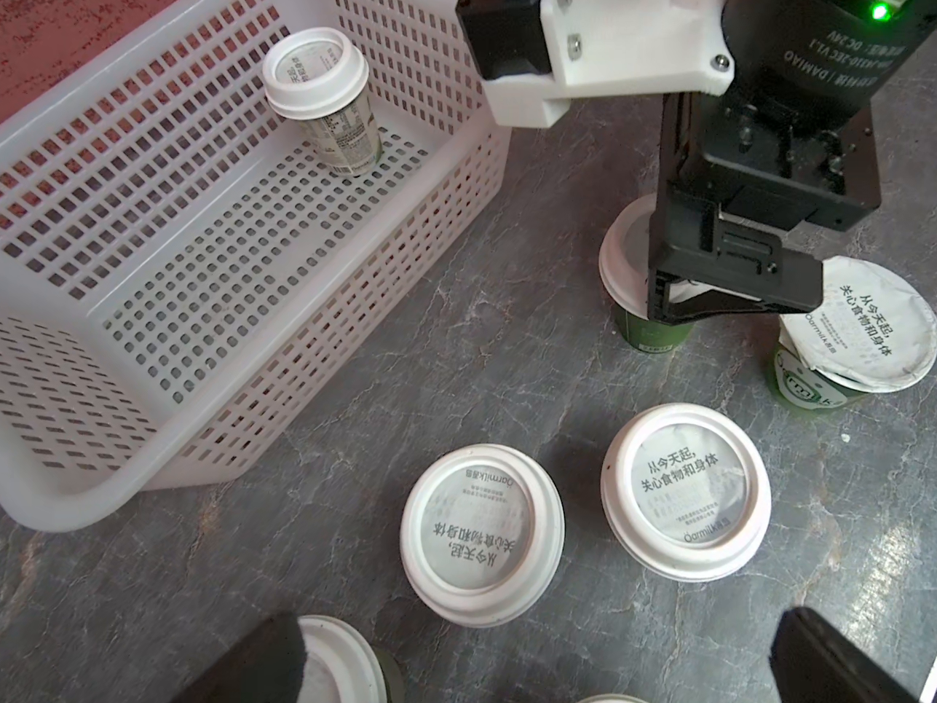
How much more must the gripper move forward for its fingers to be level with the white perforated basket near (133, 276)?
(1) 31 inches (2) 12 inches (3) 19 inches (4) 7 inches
2
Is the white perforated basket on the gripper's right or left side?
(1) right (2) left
2
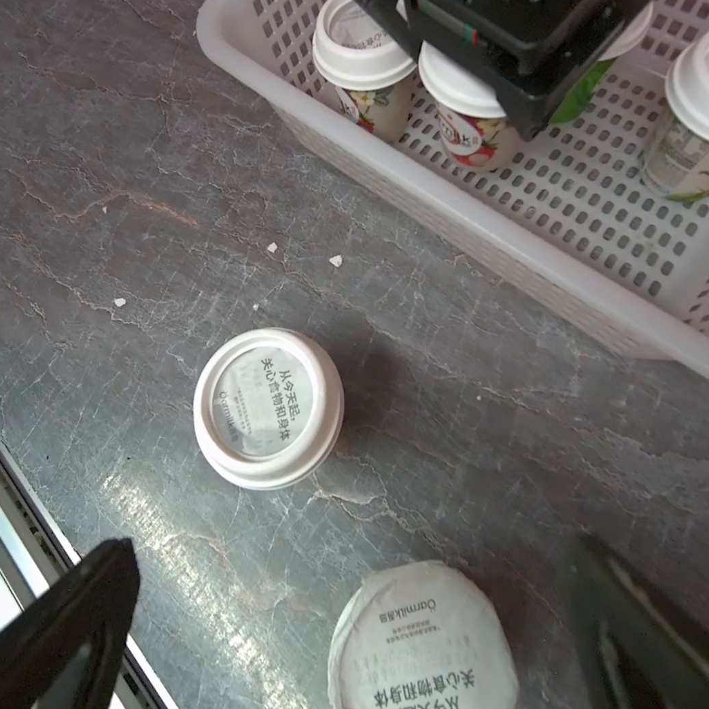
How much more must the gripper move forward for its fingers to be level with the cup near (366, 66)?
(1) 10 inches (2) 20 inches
1
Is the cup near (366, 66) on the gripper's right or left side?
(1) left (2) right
2
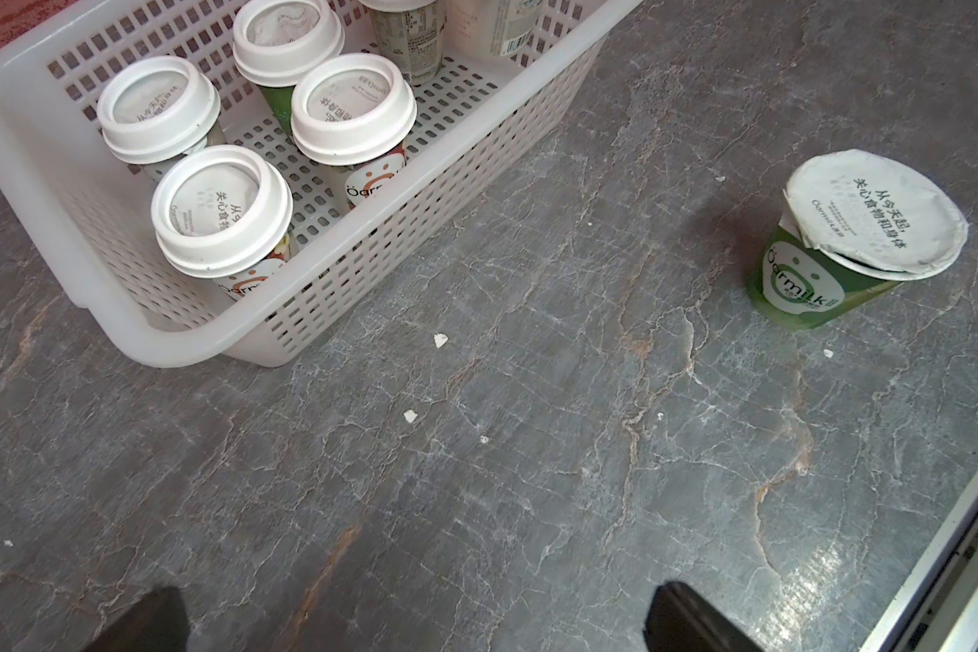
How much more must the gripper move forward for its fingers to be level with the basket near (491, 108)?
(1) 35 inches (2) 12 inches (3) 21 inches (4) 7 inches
4
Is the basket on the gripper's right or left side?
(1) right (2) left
1
